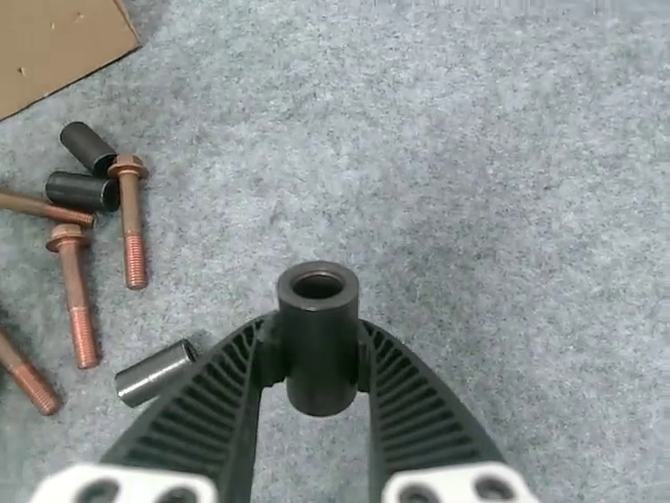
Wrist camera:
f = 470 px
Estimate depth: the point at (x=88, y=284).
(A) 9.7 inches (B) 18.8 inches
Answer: A
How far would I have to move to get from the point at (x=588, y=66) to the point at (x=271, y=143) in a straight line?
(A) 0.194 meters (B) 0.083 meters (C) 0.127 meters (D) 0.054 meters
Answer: A
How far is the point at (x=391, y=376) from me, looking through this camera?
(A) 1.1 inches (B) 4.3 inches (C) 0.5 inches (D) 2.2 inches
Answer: B
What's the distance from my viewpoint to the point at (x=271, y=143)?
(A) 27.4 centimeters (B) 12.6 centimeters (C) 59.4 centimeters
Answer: A
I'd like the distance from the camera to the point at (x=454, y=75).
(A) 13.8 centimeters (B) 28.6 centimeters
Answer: B
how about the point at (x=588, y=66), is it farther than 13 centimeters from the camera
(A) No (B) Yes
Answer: B
